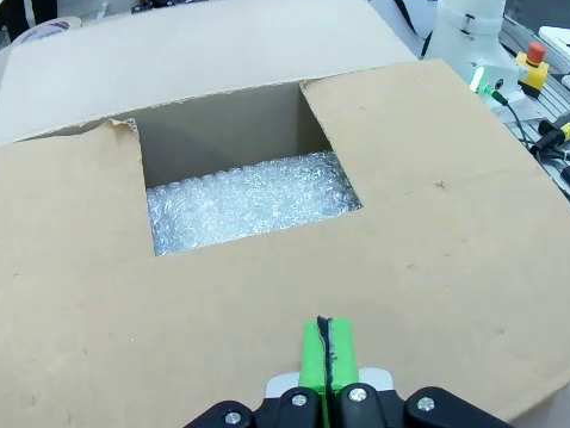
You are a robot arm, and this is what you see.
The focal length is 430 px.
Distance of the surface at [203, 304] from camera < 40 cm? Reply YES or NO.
YES

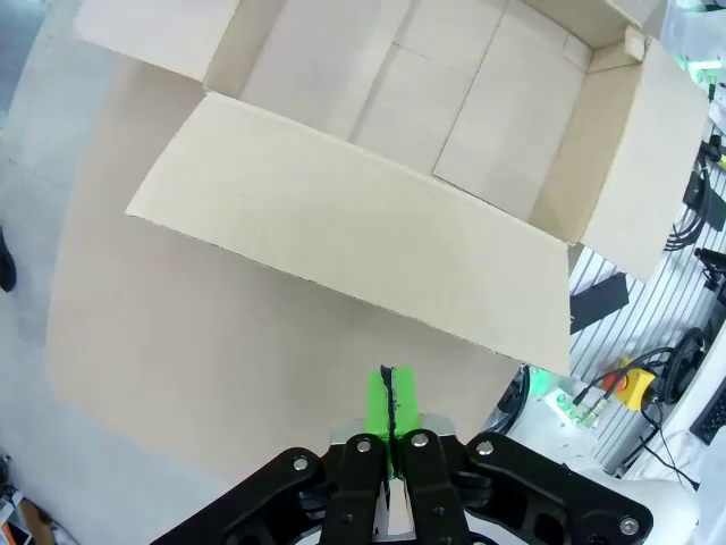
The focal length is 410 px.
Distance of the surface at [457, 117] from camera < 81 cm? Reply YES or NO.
YES

